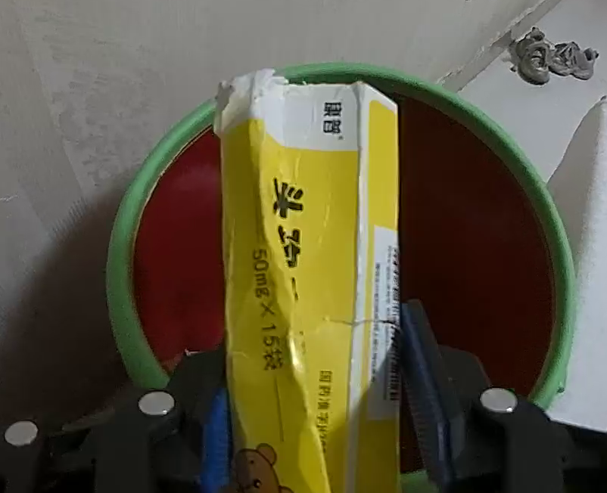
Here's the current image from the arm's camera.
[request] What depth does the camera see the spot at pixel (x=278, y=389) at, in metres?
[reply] I'd estimate 0.086 m.
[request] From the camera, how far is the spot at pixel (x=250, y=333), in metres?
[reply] That's 0.090 m.
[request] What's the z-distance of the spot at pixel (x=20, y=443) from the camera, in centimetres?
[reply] The depth is 6.6 cm.
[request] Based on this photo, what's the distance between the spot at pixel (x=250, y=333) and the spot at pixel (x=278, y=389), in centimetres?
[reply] It comes to 1.2 cm.
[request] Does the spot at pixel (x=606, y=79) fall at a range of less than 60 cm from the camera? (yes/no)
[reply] no
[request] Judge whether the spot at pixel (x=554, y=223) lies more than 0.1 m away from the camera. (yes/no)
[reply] yes
